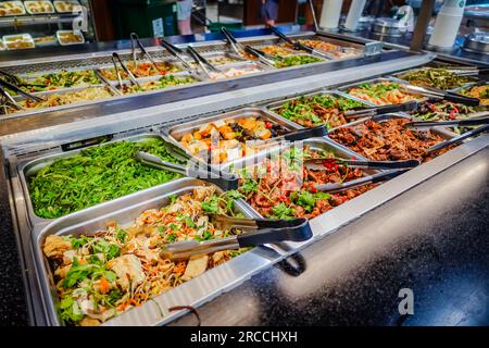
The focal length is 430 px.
Query: What's the grasp width for the black handled tong seen at (242, 239)? I need it in centimetres. Number only.
Result: 3.7
Query: I'd like the real length of the stainless steel serving tray seen at (123, 218), please. I need it in centimetres. Number only.
Result: 32.4
